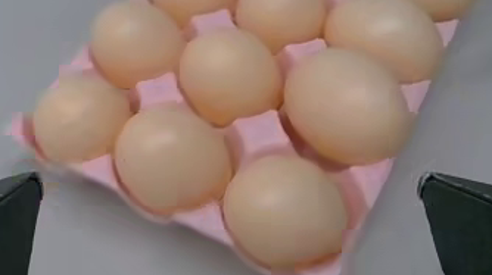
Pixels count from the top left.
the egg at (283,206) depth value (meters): 0.18
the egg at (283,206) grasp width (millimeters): 39
